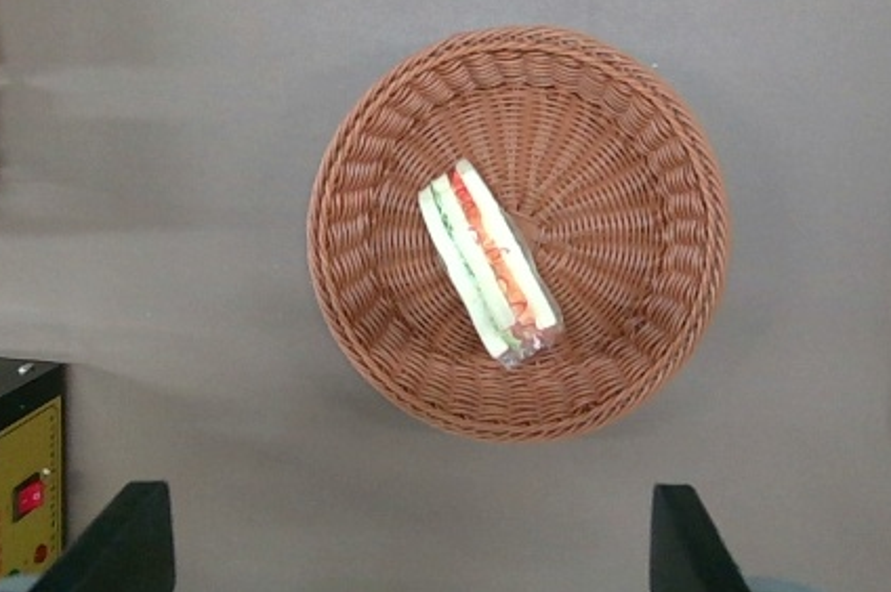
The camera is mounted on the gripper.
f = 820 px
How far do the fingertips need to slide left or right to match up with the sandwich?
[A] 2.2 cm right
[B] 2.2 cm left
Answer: A
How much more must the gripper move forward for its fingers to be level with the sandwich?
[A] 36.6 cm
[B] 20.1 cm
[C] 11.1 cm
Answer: A
